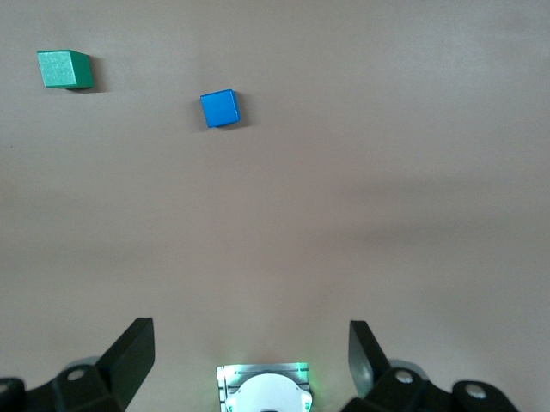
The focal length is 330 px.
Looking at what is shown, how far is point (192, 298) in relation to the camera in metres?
0.653

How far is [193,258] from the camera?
629 millimetres

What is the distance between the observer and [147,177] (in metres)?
0.581

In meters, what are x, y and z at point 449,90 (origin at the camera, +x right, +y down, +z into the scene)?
(0.291, -0.197, 0.556)

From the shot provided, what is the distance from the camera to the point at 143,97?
54.4cm

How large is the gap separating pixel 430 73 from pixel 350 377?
62.7cm

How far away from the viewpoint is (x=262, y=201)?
1.972ft

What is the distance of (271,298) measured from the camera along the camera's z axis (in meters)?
0.659

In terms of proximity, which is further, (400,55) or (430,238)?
(430,238)

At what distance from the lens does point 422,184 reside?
602 mm

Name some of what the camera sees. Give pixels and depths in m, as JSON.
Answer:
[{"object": "blue block", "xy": [220, 109], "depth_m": 0.509}, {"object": "green block", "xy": [64, 69], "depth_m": 0.481}]

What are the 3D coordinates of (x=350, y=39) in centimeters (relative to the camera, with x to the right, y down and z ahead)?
(11.7, -27.0, 52.9)

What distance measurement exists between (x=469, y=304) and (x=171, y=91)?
0.704 m

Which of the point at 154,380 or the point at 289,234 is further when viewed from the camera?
the point at 154,380

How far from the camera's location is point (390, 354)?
2.326ft

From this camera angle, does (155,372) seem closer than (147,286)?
No

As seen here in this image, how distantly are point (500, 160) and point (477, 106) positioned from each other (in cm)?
11.2

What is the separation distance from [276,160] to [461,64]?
34.5 centimetres
